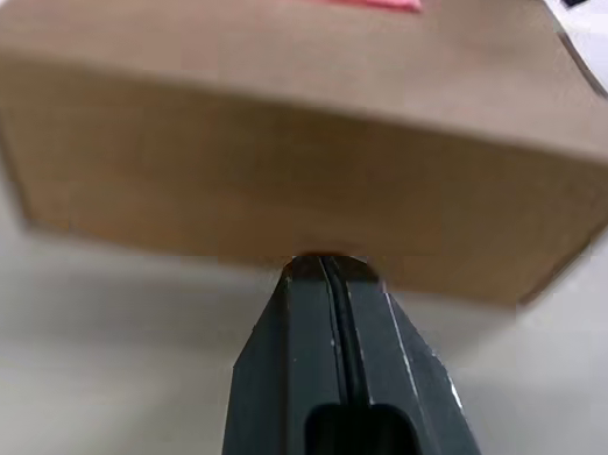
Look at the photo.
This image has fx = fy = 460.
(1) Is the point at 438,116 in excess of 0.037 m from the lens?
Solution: yes
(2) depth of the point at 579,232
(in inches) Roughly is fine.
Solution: 4 in
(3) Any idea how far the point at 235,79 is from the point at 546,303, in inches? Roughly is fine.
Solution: 4 in
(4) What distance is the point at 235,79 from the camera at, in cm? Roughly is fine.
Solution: 7 cm
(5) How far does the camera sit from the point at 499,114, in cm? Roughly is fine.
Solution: 8 cm
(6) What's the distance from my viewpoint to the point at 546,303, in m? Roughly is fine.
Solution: 0.12 m
